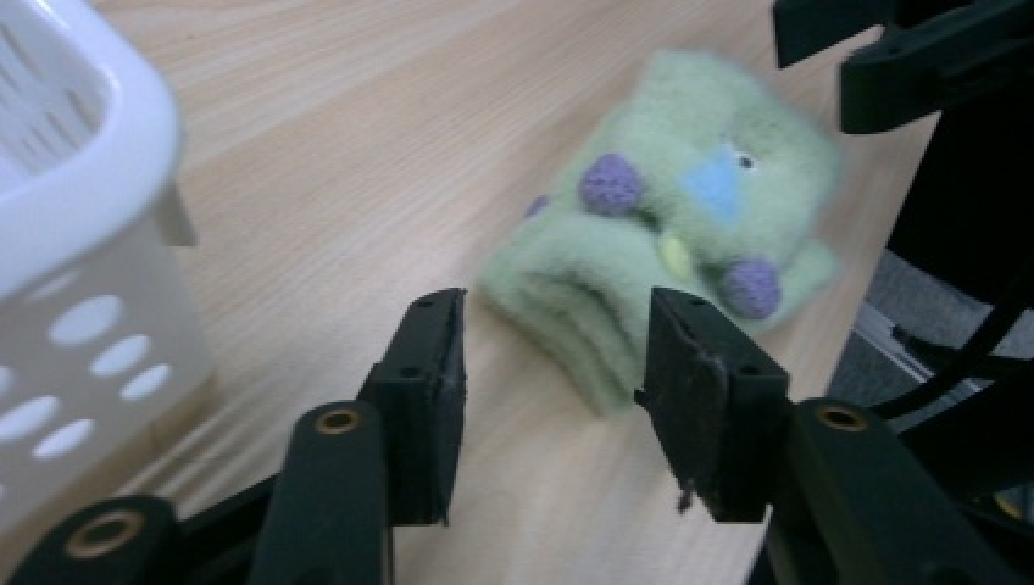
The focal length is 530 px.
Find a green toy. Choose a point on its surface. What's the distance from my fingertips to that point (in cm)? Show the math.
Where the fingertips would meet: pixel (562, 327), depth ~ 11.4 cm
Green toy: pixel (698, 181), depth ~ 14.0 cm
Ahead = object depth - fingertip depth = 14.0 - 11.4 = 2.6 cm
Right of the fingertips ~ 3.9 cm
Down from the fingertips ~ -3.7 cm
Straight-line distance = sqrt(ahead**2 + right**2 + down**2) = sqrt(2.6**2 + 3.9**2 + (-3.7)**2) = 6.0 cm
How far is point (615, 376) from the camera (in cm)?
14.7
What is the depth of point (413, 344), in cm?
8.3
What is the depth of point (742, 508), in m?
0.074
